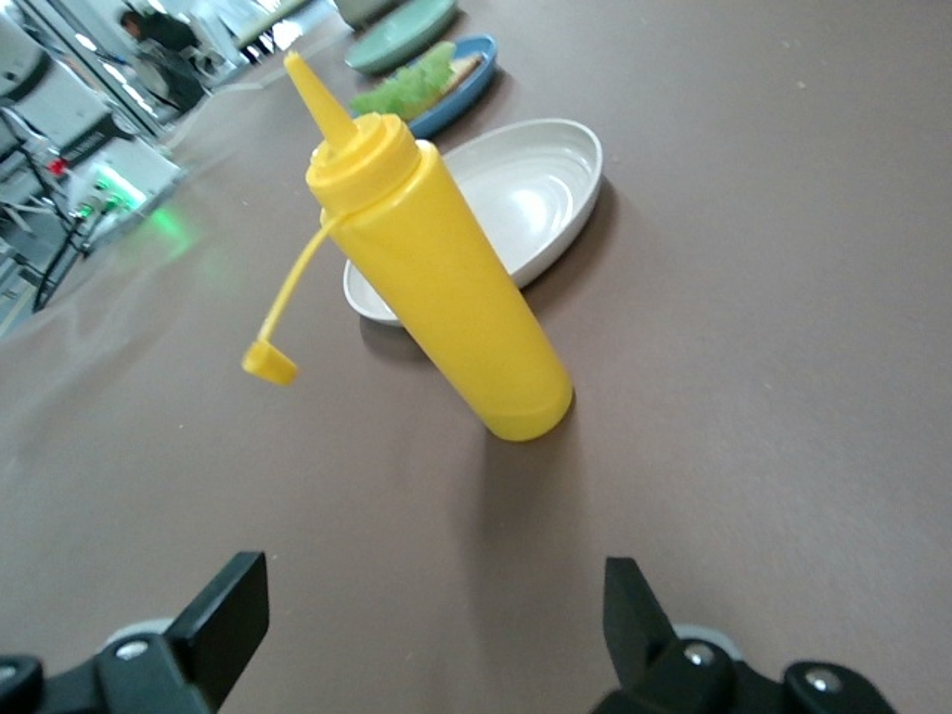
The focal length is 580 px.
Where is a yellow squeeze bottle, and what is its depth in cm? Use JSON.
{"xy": [397, 216], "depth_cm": 18.3}
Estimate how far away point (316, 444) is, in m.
0.347
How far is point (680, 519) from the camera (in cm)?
21.0
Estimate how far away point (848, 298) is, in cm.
23.5
